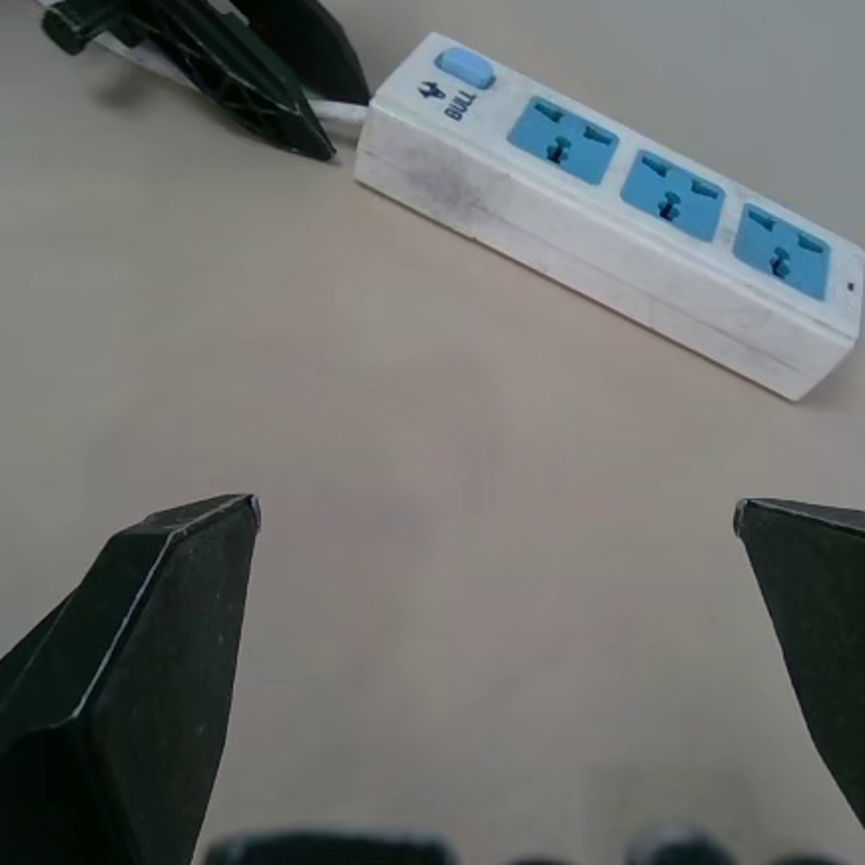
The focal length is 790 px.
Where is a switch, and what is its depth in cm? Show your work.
Pixel: (463, 64)
Edge pixels: (443, 53), (495, 79)
Size in the image = sqrt((495 - 443)^2 + (79 - 53)^2) = 58 px
Physical size ≈ 1.9 cm
Distance from the camera = focal length * physical size / size in the image = 790 * 1.9 / 58 = 25.9 cm
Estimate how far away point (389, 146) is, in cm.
25.1
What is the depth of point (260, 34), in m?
0.267
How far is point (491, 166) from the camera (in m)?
0.246
